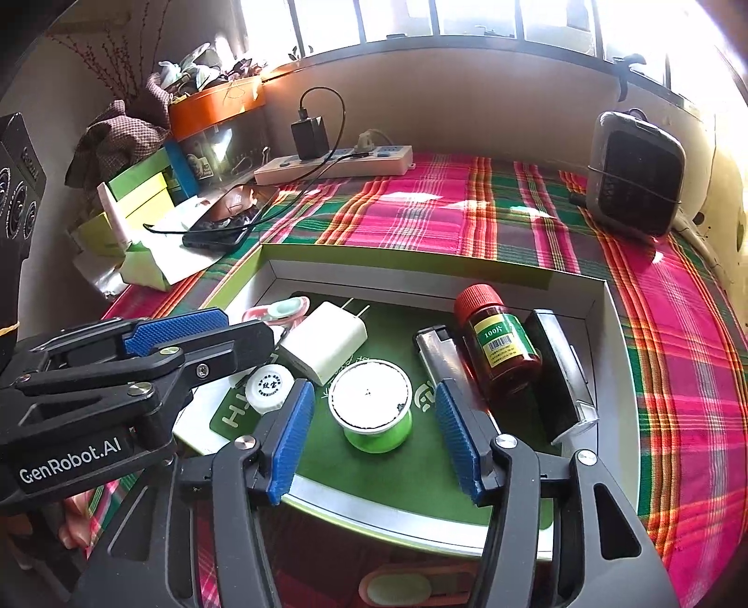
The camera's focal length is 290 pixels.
If the black case seen at (561, 369) were pushed to the left in the image, would it end up nearer the photo's centre?
Answer: yes
Scanning the photo from its left edge to its right, does the centre come before or after the black case seen at (561, 369)?
Answer: before
Suppose a toss meant for the green-and-white spool seen at (371, 404) hit the red-capped bottle seen at (495, 337) instead. Did it go wide to the right or left of the target, as seen by the camera?
Answer: right
